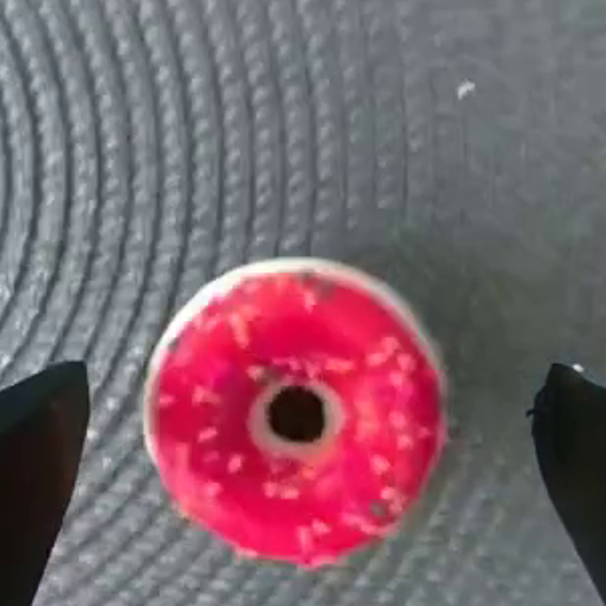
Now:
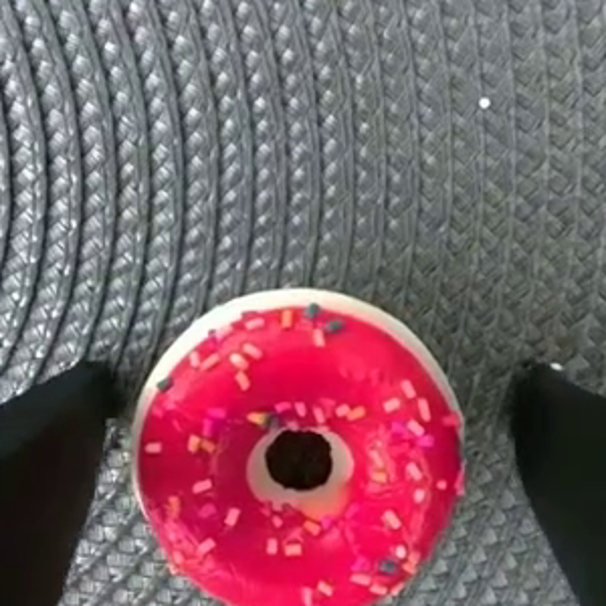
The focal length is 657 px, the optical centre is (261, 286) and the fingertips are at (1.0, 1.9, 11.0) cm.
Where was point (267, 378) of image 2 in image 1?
[264, 335]
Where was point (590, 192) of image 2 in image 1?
[567, 172]
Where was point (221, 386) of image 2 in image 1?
[223, 344]
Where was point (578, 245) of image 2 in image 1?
[557, 221]
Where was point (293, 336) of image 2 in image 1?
[288, 297]
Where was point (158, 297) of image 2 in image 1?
[167, 271]
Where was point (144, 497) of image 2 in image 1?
[155, 447]
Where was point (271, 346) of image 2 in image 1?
[267, 306]
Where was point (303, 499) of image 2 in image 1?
[301, 450]
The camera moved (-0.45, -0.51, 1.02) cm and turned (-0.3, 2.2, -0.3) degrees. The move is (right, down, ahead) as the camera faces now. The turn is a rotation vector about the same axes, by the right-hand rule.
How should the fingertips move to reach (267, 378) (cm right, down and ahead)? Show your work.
In image 1: (264, 335)
Lens distortion: small
With the camera's turn undone = (264, 335) rotated by (0.3, -2.2, 0.3) degrees = (239, 332)
Parallax in y = 332 - 378 = -46 px
Pixels from centre = 332 - 286 = 46 px
Depth = (focal length × move down - pixels from centre × move ahead) / parallax = (657 × (-0.51) - 46 × 1.02) / (-46) = (-335.07 - 46.92) / (-46) = -381.99 / (-46) = 8.3 cm
Right of the camera = (x - centre x) × depth / focal length = (267 - 261) × 8.3 / 657 = 0.1 cm
Down from the camera = (y - centre y) × depth / focal length = (378 - 286) × 8.3 / 657 = 1.2 cm
Offset = (right, down, depth) - fingertips = (0.1, 1.2, 8.3) - (1.0, 1.9, 11.0) = (-0.9, -0.7, -2.7) cm
Between the fingers? maybe
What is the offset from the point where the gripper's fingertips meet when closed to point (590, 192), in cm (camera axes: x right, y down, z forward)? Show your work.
In image 1: (567, 172)
Lens distortion: small
With the camera's turn undone = (567, 172) rotated by (0.3, -2.2, 0.3) degrees = (538, 172)
Parallax in x = 538 - 590 = -52 px
Pixels from centre = 538 - 261 = 277 px
Depth = (focal length × move right - pixels from centre × move ahead) / parallax = (657 × (-0.45) - 277 × 1.02) / (-52) = (-295.65 - 282.54) / (-52) = -578.19 / (-52) = 11.1 cm
Right of the camera = (x - centre x) × depth / focal length = (590 - 261) × 11.1 / 657 = 5.6 cm
Down from the camera = (y - centre y) × depth / focal length = (192 - 286) × 11.1 / 657 = -1.6 cm
Offset = (right, down, depth) - fingertips = (5.6, -1.6, 11.1) - (1.0, 1.9, 11.0) = (4.6, -3.5, 0.1) cm
Between the fingers? no
